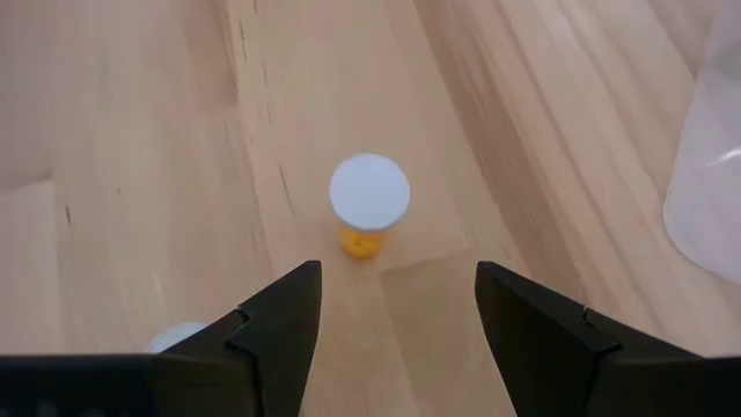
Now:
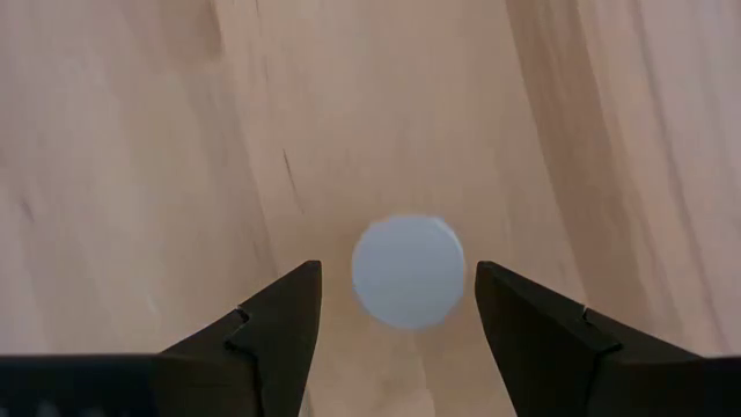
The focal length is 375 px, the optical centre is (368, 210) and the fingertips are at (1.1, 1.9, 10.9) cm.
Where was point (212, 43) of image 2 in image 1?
[230, 95]
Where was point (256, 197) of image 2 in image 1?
[256, 201]
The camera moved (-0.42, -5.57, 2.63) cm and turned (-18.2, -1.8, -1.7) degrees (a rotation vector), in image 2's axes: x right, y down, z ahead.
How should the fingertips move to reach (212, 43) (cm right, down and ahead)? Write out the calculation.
Same point in image 1: (230, 95)
Lens distortion: small
With the camera's turn undone = (230, 95) rotated by (18.2, 1.8, 1.7) degrees = (227, -57)
Disparity in y = -57 - 43 = -100 px
Pixels from centre = -57 - 210 = -267 px
Depth = (focal length * move down - pixels from centre * move ahead) / disparity = (375 * (-5.57) - (-267) * 2.63) / (-100) = (-2088.75 - (-702.21)) / (-100) = -1386.54 / (-100) = 13.9 cm
Right of the camera = (x - centre x) * depth / focal length = (212 - 368) * 13.9 / 375 = -5.8 cm
Down from the camera = (y - centre y) * depth / focal length = (43 - 210) * 13.9 / 375 = -6.2 cm
From the fingertips = (right, down, depth) - fingertips = (-5.8, -6.2, 13.9) - (1.1, 1.9, 10.9) = (-6.9, -8.1, 3.0) cm
Between the fingers? no
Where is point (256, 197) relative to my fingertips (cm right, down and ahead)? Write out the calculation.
Same point in image 1: (256, 201)
Lens distortion: small
With the camera's turn undone = (256, 201) rotated by (18.2, 1.8, 1.7) degrees = (264, 74)
Disparity in y = 74 - 197 = -123 px
Pixels from centre = 74 - 210 = -136 px
Depth = (focal length * move down - pixels from centre * move ahead) / disparity = (375 * (-5.57) - (-136) * 2.63) / (-123) = (-2088.75 - (-357.68)) / (-123) = -1731.07 / (-123) = 14.1 cm
Right of the camera = (x - centre x) * depth / focal length = (256 - 368) * 14.1 / 375 = -4.2 cm
Down from the camera = (y - centre y) * depth / focal length = (197 - 210) * 14.1 / 375 = -0.5 cm
From the fingertips = (right, down, depth) - fingertips = (-4.2, -0.5, 14.1) - (1.1, 1.9, 10.9) = (-5.3, -2.4, 3.2) cm
Between the fingers? no
